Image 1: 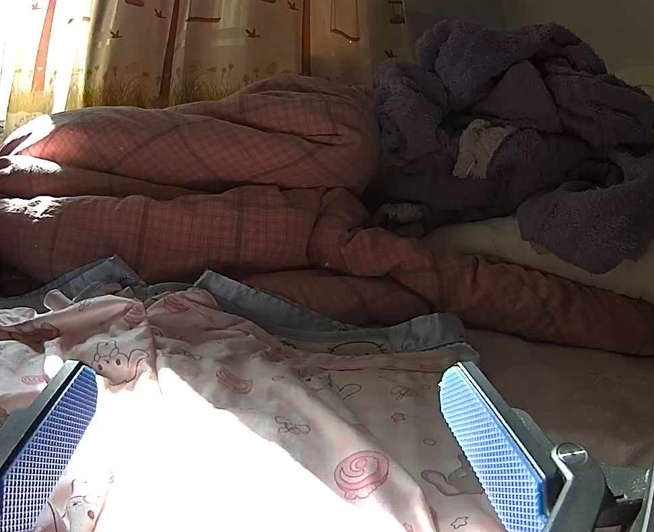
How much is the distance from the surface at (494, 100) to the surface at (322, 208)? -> 291 mm
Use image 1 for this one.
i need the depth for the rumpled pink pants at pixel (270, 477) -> 186 mm
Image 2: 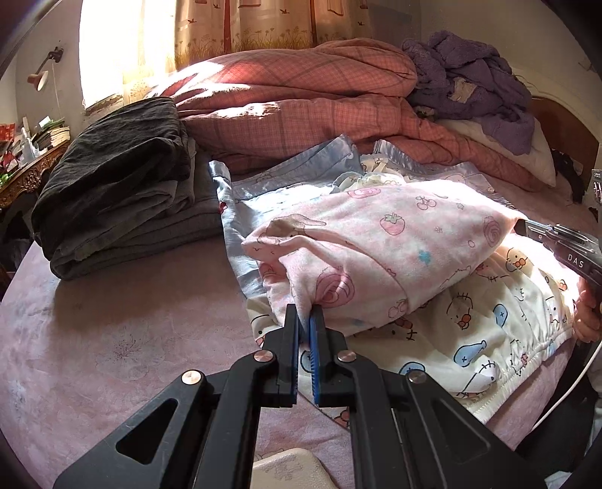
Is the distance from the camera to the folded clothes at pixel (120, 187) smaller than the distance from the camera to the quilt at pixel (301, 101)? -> yep
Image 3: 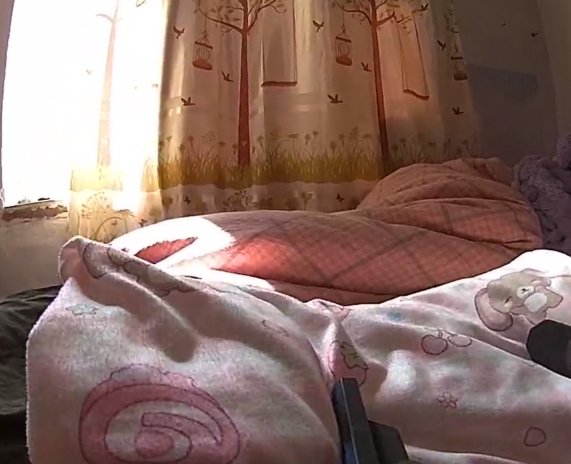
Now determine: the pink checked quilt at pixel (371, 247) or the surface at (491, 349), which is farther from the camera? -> the pink checked quilt at pixel (371, 247)
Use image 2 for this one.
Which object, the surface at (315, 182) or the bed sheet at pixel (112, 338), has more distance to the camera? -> the surface at (315, 182)
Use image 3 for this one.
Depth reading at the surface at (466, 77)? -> 1500 mm
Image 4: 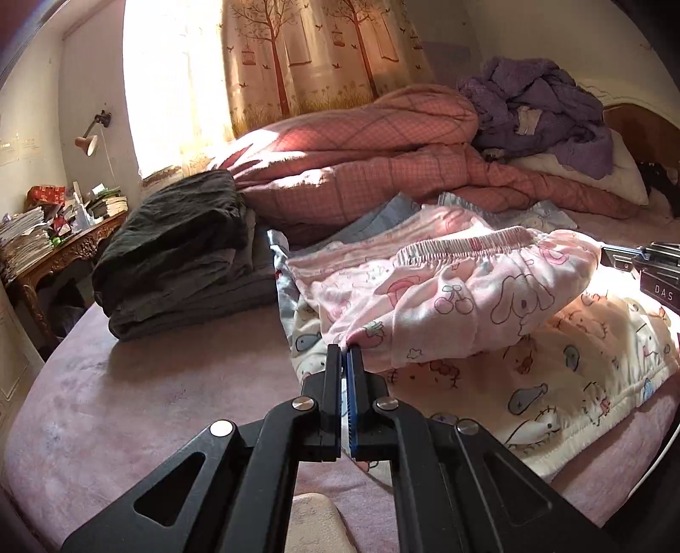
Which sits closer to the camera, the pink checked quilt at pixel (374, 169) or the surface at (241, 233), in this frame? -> the surface at (241, 233)
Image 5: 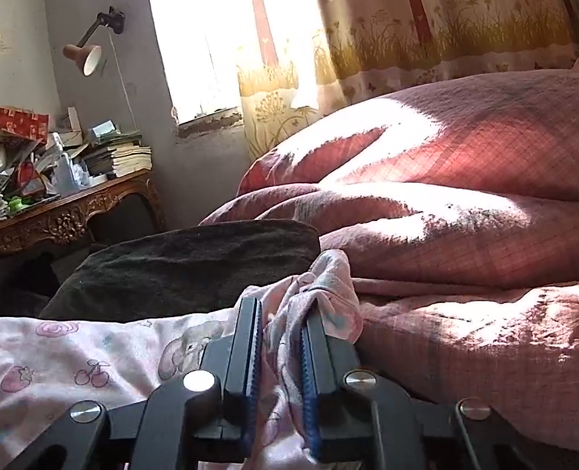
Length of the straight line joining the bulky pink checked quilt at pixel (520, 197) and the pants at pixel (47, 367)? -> 322 mm
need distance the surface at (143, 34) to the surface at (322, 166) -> 1197 mm
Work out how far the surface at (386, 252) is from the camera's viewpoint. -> 257 mm
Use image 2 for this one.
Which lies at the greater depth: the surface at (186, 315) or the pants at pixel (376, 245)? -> the surface at (186, 315)
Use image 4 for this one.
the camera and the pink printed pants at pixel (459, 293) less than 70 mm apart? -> nope
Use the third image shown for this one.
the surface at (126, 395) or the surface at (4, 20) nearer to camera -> the surface at (126, 395)
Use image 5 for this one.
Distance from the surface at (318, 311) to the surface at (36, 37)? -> 1968 mm
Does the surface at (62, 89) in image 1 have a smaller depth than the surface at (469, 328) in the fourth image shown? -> nope
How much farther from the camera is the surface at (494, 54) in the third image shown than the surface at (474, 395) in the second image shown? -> 1445 mm
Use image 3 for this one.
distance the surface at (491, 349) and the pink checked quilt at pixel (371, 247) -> 433 mm
